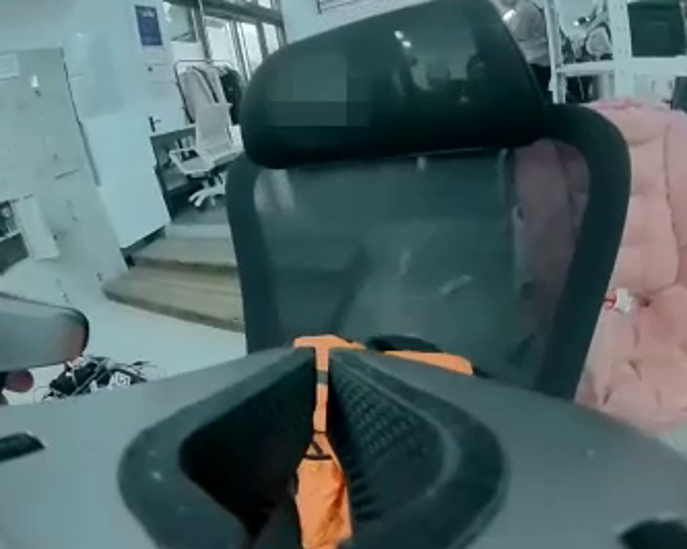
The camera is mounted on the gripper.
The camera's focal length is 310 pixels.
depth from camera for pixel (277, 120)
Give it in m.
Approximately 0.35 m.
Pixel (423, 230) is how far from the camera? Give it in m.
0.38 m, roughly.
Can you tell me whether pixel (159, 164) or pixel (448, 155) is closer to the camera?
That's pixel (448, 155).
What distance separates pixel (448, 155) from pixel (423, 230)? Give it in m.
That's roughly 0.09 m.
